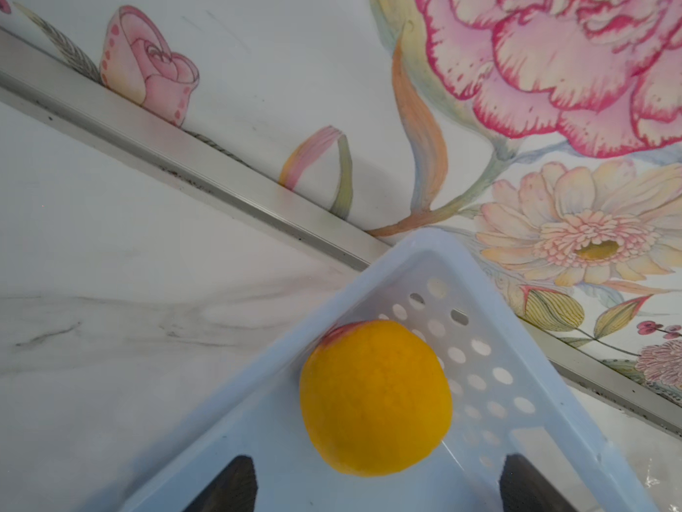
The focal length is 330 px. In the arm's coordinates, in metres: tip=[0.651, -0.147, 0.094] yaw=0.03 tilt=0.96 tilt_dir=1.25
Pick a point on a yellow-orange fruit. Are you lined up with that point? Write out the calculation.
Yellow-orange fruit: at (375, 396)
Where the gripper would land if it went straight down: (312, 462)
Error right in the picture ≈ 0.006 m
Error up in the picture ≈ 0.022 m
Picture right, in the arm's axes = (cos(yaw), sin(yaw)) = (cos(0.03), sin(0.03)) = (1.000, 0.030)
Picture up, in the arm's axes = (-sin(yaw), cos(yaw)) = (-0.030, 1.000)
Move = error right × picture right + error up × picture up = 0.006 × (1.000, 0.030) + 0.022 × (-0.030, 1.000) = (0.005, 0.022) m
Target = tip + move = (0.651, -0.147) + (0.005, 0.022) = (0.656, -0.125) m
Length of the move = √(0.005² + 0.022²) = 0.023 m
Lined up (within 0.02 m)? 0.023 ≥ 0.02, so no
